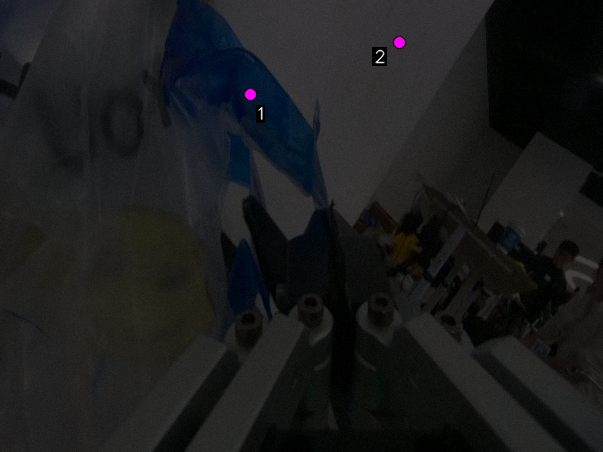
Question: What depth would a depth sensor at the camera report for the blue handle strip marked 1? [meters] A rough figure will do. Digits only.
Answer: 0.13

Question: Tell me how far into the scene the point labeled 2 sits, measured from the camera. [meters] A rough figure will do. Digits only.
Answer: 0.46

